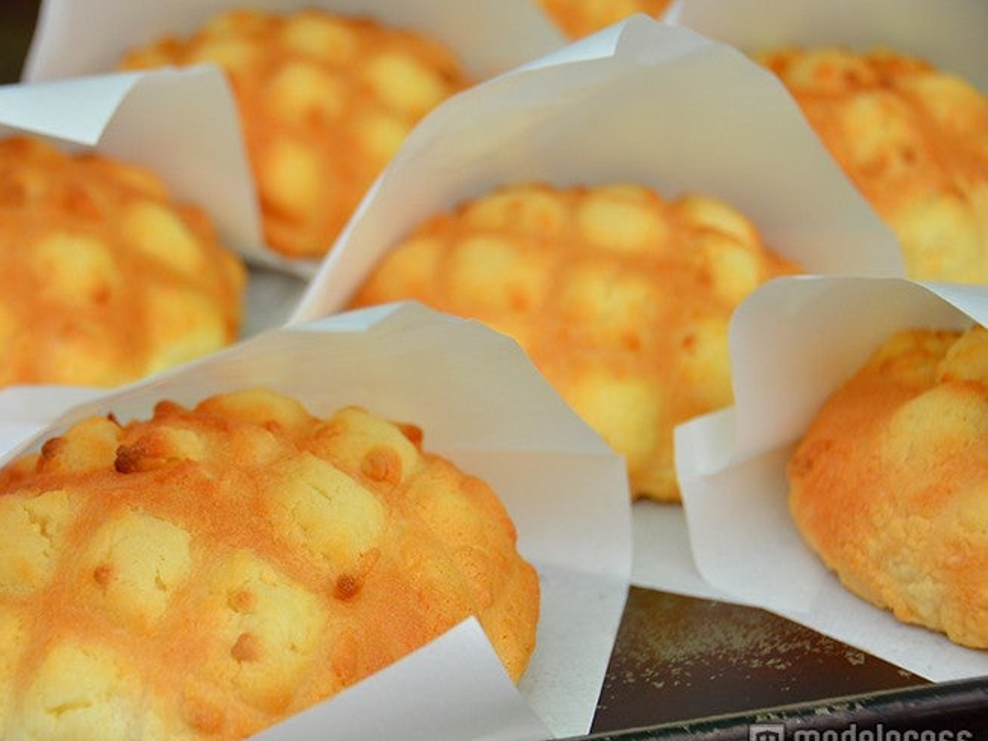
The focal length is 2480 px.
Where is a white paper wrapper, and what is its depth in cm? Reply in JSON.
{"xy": [621, 138], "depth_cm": 57.0}
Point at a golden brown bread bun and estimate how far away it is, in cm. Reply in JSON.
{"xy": [196, 586], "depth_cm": 45.5}
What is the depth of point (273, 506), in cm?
46.8
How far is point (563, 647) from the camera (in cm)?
49.9
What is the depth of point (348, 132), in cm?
61.3
